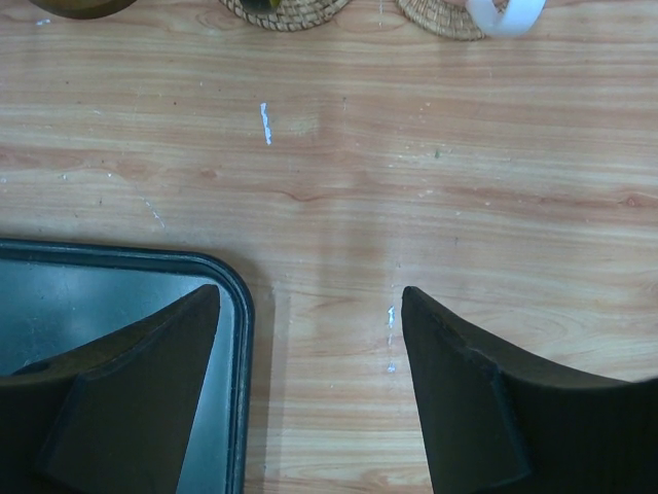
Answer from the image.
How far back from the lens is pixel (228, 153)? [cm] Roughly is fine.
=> 25 centimeters
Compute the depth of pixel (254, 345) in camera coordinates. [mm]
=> 250 millimeters
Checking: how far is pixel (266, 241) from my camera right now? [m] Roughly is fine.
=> 0.25 meters
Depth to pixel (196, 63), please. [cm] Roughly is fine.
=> 25 centimeters
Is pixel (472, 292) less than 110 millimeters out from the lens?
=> nope
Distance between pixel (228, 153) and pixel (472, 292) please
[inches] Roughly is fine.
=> 7 inches
